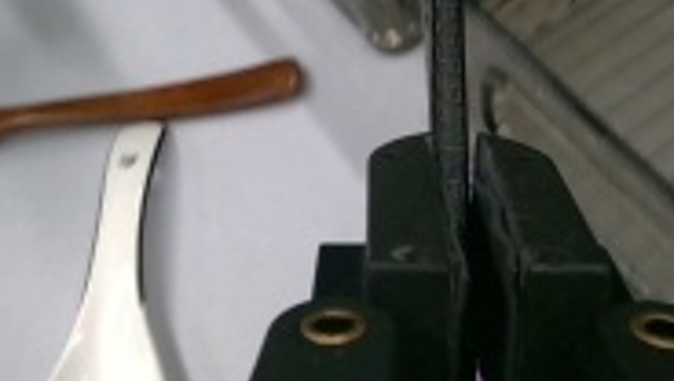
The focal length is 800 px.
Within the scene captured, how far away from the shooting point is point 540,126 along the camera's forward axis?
190 millimetres

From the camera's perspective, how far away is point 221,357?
0.765 feet

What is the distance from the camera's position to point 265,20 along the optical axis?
0.956 ft

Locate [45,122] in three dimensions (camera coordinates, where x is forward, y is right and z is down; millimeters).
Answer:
(271, -97, -23)

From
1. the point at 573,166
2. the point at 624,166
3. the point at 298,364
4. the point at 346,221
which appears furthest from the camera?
the point at 346,221

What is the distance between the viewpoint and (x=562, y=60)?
26.3cm

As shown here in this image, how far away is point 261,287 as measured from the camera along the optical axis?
0.241 meters

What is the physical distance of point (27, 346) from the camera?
0.800 feet

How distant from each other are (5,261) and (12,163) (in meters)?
0.037

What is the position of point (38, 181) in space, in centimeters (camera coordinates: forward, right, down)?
(27.1, -10.0, -0.3)

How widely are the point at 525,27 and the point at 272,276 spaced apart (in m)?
0.118

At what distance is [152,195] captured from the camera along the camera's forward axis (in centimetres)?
26.2

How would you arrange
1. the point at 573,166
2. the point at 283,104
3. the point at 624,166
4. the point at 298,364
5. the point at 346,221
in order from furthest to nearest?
the point at 283,104
the point at 346,221
the point at 573,166
the point at 624,166
the point at 298,364

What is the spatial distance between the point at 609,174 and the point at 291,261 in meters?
0.106

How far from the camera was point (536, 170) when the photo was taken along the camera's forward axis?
0.090 meters

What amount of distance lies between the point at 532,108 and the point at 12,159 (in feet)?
0.597

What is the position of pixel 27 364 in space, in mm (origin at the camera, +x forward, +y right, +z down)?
(241, -90, 51)

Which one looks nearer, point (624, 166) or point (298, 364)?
point (298, 364)

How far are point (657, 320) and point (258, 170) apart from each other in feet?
0.655

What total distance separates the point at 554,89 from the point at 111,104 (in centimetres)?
15.9

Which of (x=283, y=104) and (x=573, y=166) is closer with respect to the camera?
(x=573, y=166)

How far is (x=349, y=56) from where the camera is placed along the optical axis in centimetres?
27.8

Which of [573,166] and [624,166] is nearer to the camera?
[624,166]
